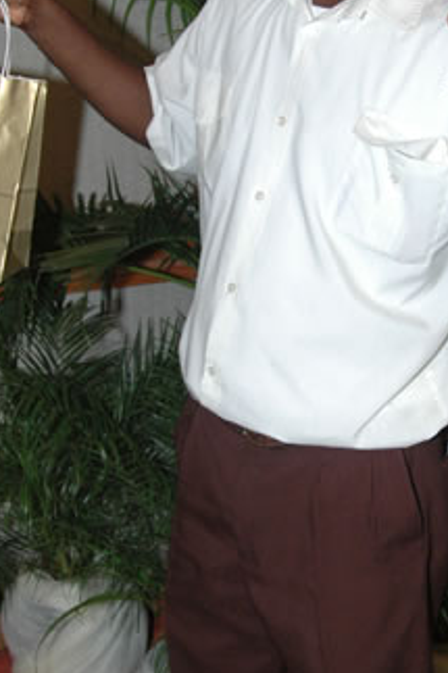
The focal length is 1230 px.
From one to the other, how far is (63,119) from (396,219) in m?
1.45

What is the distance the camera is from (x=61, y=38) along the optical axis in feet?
5.73

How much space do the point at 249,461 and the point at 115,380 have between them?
77 centimetres

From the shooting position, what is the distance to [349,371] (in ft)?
4.96

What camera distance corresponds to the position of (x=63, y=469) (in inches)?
88.0

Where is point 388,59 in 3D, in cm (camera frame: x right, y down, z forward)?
(20, -34, 148)

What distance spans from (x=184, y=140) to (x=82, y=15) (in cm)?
105

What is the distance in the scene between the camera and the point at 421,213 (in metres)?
1.45

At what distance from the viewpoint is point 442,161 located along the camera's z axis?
143 cm

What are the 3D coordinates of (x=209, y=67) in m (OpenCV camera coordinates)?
(-0.02, -0.37, 1.69)

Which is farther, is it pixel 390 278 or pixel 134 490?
pixel 134 490

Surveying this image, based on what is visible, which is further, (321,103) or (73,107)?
(73,107)

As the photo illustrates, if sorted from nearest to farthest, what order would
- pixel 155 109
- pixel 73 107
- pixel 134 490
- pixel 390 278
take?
pixel 390 278 < pixel 155 109 < pixel 134 490 < pixel 73 107

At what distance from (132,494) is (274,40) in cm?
100

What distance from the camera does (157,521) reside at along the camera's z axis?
233cm

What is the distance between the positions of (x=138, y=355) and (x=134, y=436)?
155mm

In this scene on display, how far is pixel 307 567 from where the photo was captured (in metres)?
1.61

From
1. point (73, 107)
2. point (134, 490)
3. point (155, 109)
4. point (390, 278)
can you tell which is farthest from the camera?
point (73, 107)

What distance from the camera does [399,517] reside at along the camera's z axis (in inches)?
61.9

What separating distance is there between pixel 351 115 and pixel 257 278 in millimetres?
232

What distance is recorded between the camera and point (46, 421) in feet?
7.19

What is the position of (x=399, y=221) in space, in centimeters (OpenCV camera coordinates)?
(21, -14, 146)
